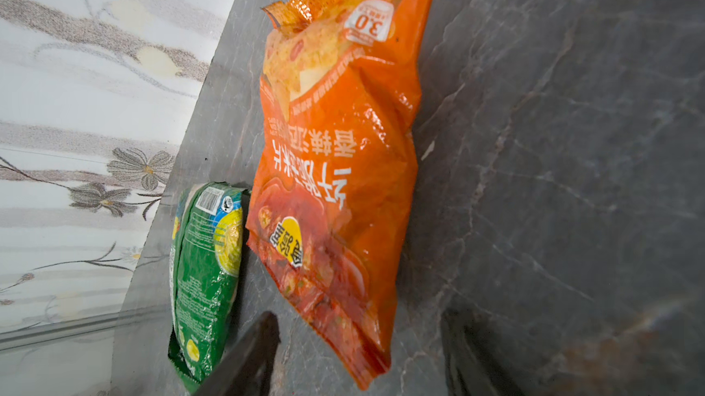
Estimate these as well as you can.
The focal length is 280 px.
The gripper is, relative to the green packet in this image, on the right.
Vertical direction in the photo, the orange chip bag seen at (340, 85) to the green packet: down.
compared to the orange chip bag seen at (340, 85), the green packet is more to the left in this shot.
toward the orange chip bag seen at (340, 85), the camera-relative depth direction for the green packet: closer
